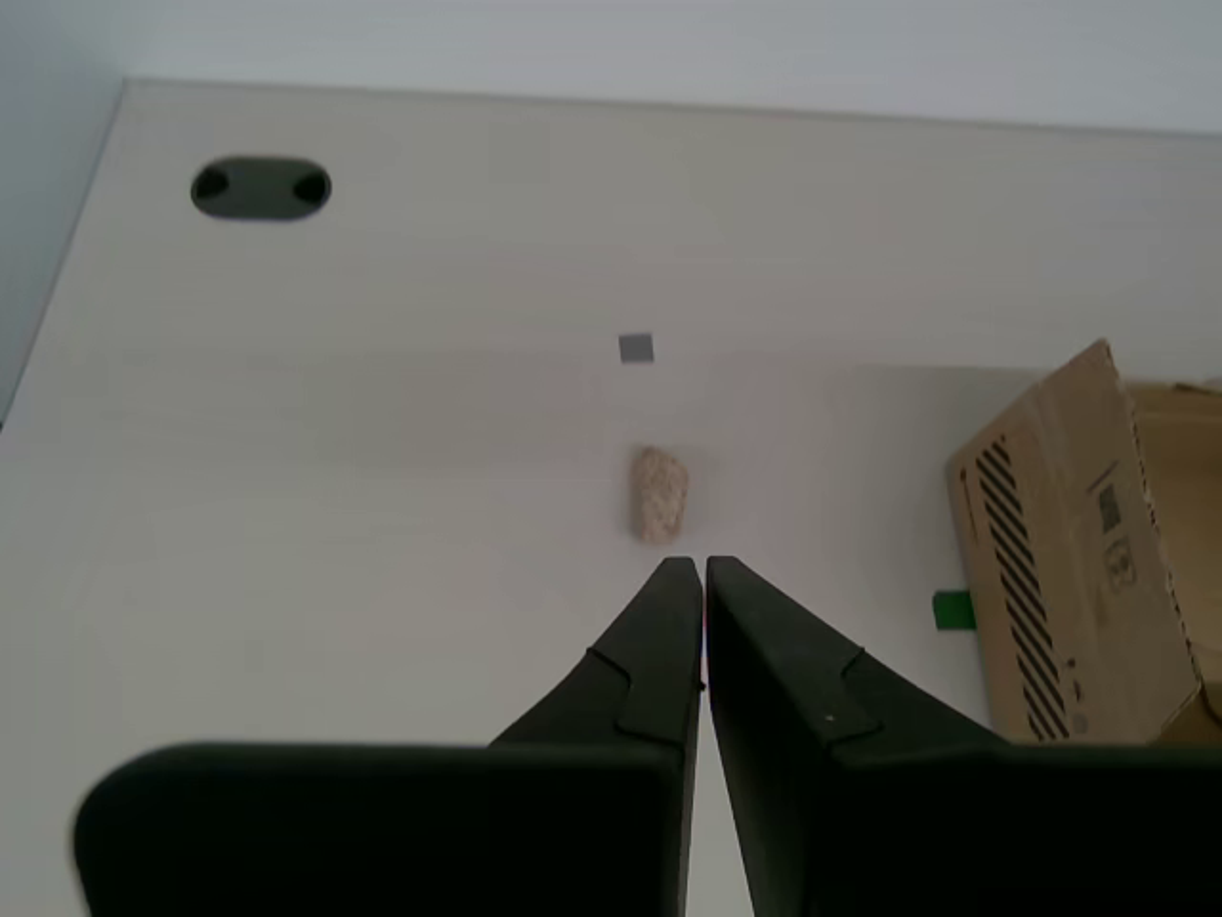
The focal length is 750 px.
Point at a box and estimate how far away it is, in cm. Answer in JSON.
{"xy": [1089, 491], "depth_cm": 34.7}
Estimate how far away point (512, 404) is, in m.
0.488
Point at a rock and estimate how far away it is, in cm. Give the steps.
Location: (659, 476)
Edges: (660, 449), (660, 543)
Span in pixels = 543 - 449 = 94 px
Real span ≈ 5.8 cm
Depth = focal length × real span / span in pixels = 750 × 5.8 / 94 = 46.3 cm
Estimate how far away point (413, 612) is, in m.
0.433
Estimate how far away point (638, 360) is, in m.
0.507
